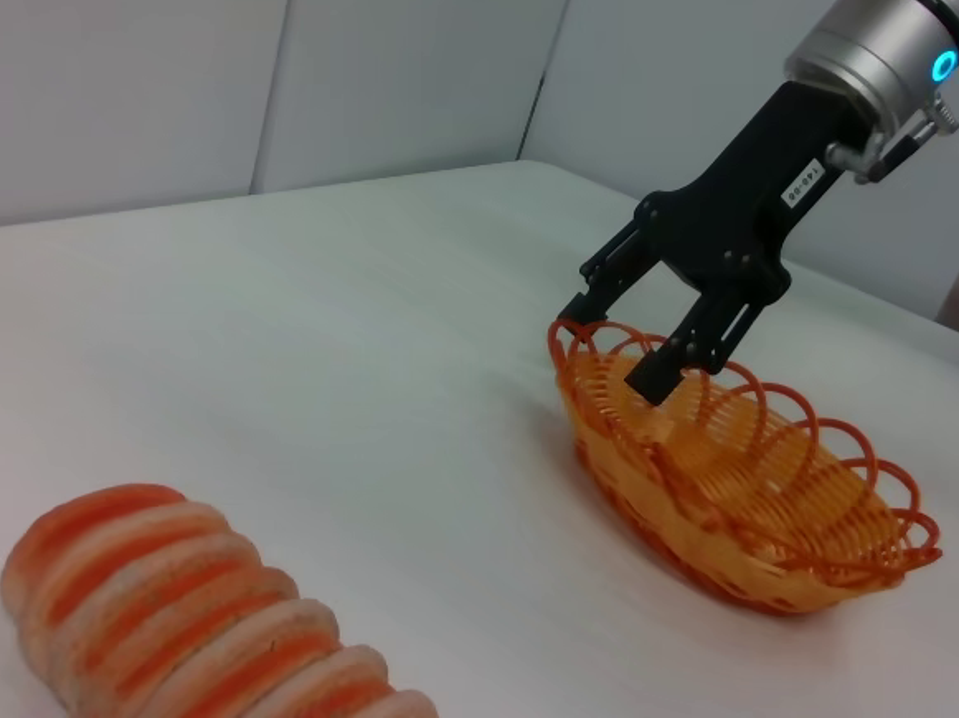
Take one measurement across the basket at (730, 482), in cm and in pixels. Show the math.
Real span: about 14.5 cm
Opposite edges: (557, 371), (900, 582)
Apparent span = sqrt((900 - 557)^2 + (582 - 371)^2) = 403 px
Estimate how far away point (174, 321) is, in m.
0.432
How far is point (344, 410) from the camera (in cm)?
40.3
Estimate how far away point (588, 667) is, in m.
0.304
